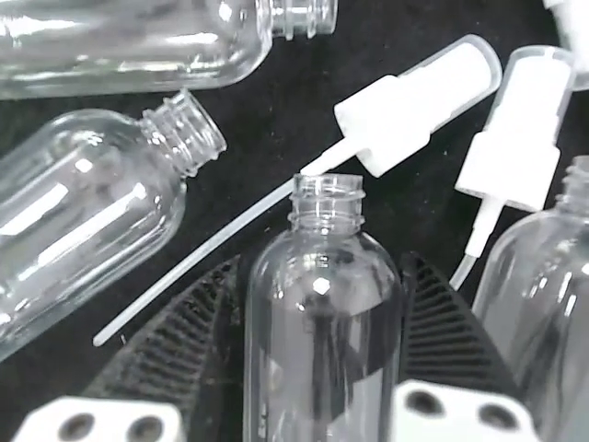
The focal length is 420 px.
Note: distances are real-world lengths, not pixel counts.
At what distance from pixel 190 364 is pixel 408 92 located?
0.10 meters

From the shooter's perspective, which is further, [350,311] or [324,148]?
[324,148]

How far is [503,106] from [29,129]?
151 mm

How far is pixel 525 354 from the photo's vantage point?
0.11 m

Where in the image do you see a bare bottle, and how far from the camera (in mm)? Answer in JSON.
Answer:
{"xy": [87, 207], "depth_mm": 121}

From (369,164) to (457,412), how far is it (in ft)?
0.24

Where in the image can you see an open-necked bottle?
[322, 322]

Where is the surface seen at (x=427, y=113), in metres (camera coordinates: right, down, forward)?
(0.041, -0.030, 0.126)

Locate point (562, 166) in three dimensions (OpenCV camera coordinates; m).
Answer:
(0.091, -0.016, 0.140)

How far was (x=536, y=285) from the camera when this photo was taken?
0.371 ft

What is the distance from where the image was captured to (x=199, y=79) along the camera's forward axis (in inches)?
5.19

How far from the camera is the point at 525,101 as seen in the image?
12.2 cm

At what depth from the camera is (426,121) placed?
126 mm

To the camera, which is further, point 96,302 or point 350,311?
point 96,302

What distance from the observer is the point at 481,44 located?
133 millimetres

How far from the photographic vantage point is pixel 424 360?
9.4 cm

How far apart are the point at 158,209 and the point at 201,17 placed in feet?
0.19

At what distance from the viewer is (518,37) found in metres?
0.13
